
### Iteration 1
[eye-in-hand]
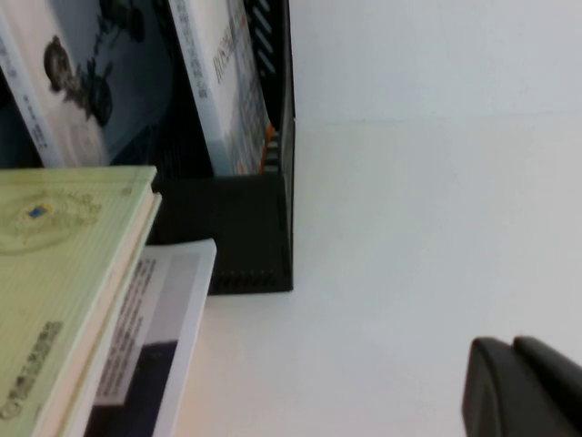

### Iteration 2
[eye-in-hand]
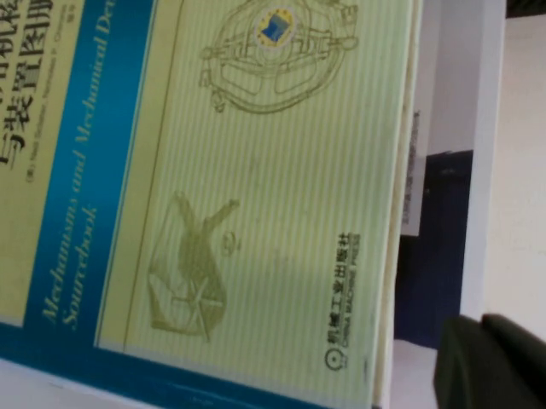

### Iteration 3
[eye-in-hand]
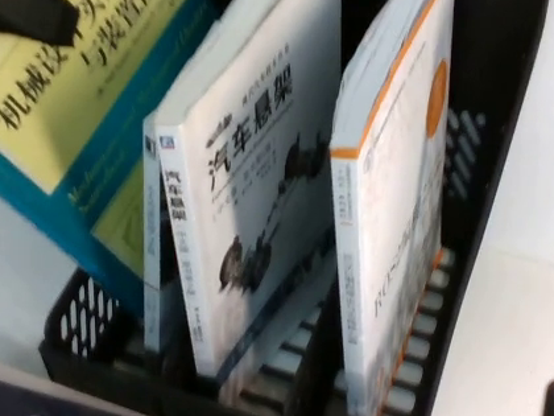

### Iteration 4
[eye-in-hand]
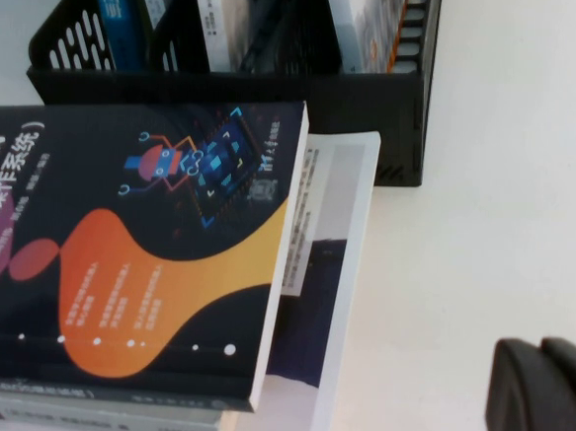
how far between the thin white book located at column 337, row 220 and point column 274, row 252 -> It's about 64 mm.
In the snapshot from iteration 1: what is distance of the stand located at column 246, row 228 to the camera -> 336 mm, roughly.
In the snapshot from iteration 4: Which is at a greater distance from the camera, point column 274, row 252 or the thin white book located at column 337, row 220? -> I think the thin white book located at column 337, row 220.
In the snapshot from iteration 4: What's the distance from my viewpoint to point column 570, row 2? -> That's 483 mm.
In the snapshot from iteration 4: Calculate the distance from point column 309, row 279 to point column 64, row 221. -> 124 mm
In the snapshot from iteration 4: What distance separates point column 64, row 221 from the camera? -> About 299 mm.
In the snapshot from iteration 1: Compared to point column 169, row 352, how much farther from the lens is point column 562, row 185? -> by 185 mm
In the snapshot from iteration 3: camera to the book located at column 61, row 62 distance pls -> 432 mm.
